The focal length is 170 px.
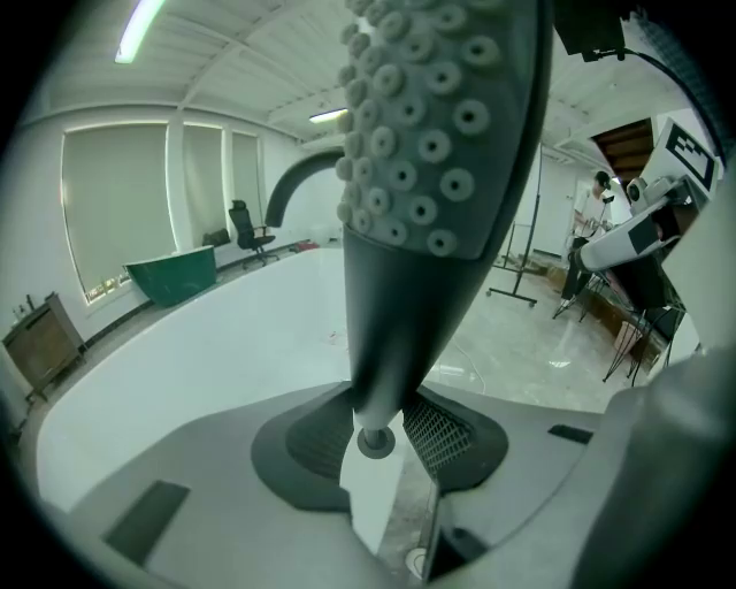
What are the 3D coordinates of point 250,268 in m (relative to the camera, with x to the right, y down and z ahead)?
(-2.078, -0.414, 2.545)

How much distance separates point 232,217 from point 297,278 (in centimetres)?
254.6

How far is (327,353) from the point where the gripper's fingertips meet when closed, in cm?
85.9

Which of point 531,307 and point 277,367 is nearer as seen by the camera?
point 277,367

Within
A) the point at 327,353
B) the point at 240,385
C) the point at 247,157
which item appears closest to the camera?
the point at 240,385

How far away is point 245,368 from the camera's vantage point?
0.609 meters

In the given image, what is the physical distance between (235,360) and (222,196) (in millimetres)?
3385

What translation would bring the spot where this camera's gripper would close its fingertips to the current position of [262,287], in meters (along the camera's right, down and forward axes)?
(-0.531, -0.083, 0.626)

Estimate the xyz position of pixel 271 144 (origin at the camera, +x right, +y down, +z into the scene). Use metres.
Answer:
(-2.190, -3.203, 2.725)

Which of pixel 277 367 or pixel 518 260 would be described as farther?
pixel 518 260

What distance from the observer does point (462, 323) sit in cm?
138.1

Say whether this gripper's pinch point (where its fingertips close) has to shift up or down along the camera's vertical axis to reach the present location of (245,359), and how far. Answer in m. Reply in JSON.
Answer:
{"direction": "down", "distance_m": 0.230}

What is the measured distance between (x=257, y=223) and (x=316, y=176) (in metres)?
2.027

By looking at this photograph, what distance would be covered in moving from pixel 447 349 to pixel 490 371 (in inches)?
12.33

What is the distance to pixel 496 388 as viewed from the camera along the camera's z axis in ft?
2.647

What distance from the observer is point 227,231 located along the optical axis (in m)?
2.465

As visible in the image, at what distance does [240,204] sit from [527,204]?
14.899 feet

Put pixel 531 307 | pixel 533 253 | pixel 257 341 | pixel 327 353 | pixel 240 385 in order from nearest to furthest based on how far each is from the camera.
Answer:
1. pixel 240 385
2. pixel 257 341
3. pixel 327 353
4. pixel 531 307
5. pixel 533 253

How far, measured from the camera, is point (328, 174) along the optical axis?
151.11 inches

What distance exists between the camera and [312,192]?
415.0 centimetres

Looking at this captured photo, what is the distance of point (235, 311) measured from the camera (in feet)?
1.965

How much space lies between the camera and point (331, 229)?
4.477 m

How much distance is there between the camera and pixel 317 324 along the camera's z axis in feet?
3.402

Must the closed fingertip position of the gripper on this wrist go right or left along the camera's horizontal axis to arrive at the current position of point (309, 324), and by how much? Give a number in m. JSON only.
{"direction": "left", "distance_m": 0.390}

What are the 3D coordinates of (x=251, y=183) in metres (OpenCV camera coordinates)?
(-2.469, -2.214, 2.725)

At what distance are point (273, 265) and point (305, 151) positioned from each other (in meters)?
4.721
